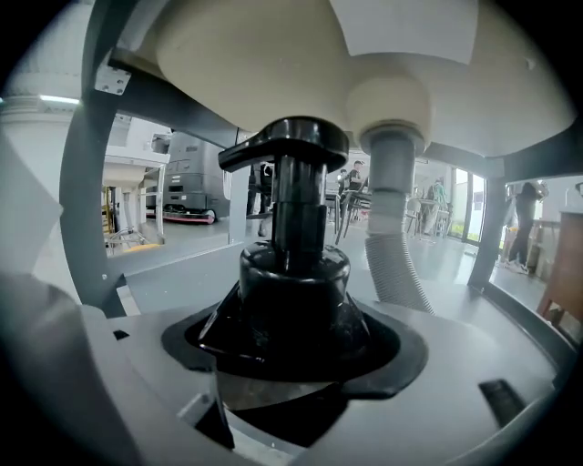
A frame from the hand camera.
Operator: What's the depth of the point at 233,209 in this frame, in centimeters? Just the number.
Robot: 35.0
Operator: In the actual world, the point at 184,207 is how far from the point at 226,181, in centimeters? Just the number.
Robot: 54.3
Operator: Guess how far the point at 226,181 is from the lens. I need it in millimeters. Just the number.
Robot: 1398
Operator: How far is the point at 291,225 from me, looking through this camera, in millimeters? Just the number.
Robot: 69
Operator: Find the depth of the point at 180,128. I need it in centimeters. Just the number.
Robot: 17.6
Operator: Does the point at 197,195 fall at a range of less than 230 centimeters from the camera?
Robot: Yep.
